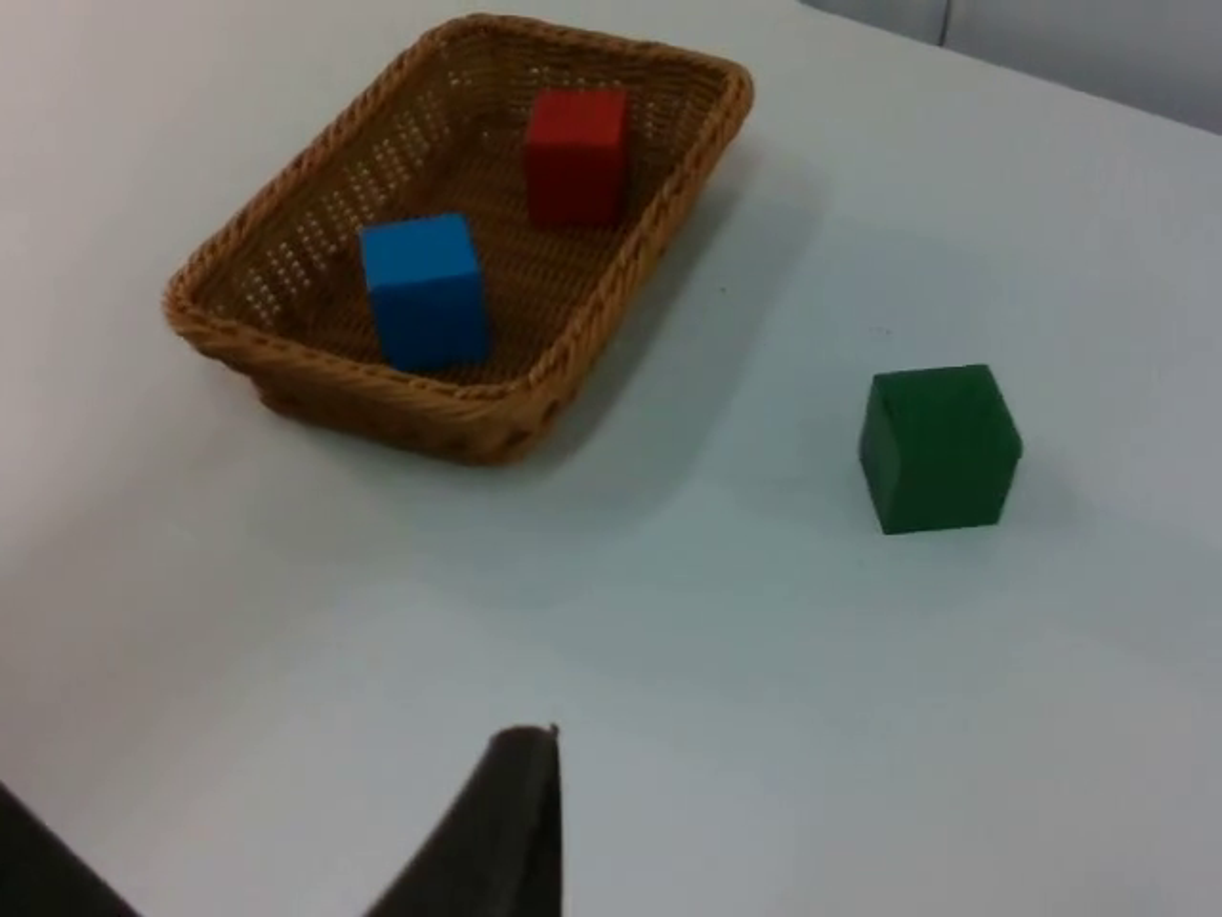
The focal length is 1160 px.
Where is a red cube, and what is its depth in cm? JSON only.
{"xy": [579, 125], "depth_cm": 60.1}
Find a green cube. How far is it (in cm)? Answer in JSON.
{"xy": [940, 434], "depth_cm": 46.5}
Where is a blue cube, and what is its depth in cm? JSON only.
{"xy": [422, 268], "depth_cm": 52.8}
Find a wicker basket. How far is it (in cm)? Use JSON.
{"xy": [270, 300], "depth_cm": 56.8}
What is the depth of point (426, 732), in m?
0.441
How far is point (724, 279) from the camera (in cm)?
61.2
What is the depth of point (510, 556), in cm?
49.5
